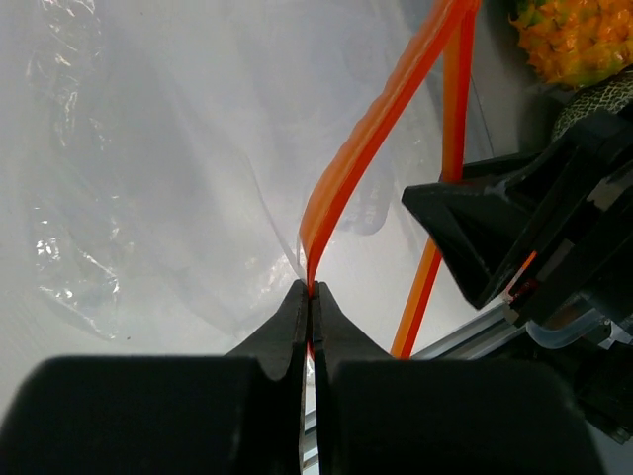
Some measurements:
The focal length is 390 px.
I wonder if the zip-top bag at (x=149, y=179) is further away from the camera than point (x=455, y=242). yes
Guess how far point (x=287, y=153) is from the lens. ~33.2 centimetres
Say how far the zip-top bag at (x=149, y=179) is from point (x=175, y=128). ~4.5 centimetres
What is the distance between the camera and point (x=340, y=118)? ~33.9 centimetres
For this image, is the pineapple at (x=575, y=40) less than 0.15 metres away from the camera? no
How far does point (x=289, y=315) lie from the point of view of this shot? ~10.6 centimetres
